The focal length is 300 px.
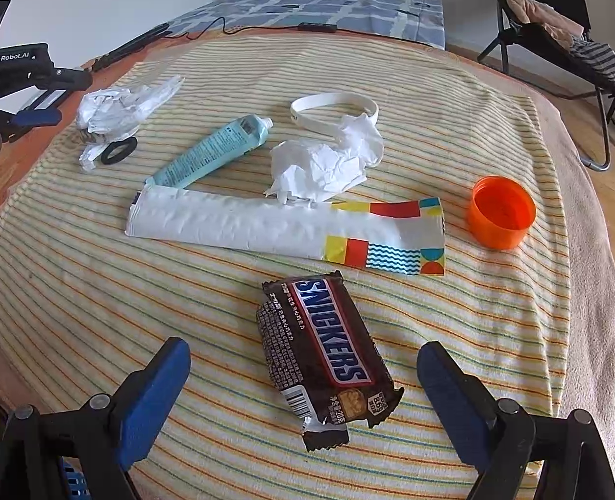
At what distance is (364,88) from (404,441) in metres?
0.281

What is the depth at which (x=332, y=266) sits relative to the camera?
0.159 m

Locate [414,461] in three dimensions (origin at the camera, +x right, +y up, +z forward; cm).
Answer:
(4.9, -9.6, 10.6)

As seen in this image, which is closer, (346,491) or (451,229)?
(346,491)

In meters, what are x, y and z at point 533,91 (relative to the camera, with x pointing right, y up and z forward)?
(0.316, 0.221, 0.288)

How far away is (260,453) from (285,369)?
0.043m

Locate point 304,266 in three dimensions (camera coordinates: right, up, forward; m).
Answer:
(-0.002, -0.009, 0.160)

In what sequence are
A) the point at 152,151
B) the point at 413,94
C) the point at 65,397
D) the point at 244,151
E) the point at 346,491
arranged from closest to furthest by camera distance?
the point at 346,491
the point at 65,397
the point at 244,151
the point at 152,151
the point at 413,94

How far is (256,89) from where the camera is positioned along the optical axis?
0.866 ft

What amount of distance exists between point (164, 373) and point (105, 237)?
0.146 metres

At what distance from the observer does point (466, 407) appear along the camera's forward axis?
6.8cm

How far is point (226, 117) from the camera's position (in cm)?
24.0

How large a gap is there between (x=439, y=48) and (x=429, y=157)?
0.391 m

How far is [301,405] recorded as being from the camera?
0.118 meters

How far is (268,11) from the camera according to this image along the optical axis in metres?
0.633

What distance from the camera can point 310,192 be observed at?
15.9 centimetres

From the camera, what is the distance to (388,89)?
10.07 inches

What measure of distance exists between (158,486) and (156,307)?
98 millimetres

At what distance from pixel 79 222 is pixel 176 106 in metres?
0.153

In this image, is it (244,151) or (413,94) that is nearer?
(244,151)

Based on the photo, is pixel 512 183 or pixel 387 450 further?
pixel 512 183

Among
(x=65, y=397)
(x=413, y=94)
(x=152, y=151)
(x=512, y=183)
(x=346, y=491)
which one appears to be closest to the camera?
(x=346, y=491)

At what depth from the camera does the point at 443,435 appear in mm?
111
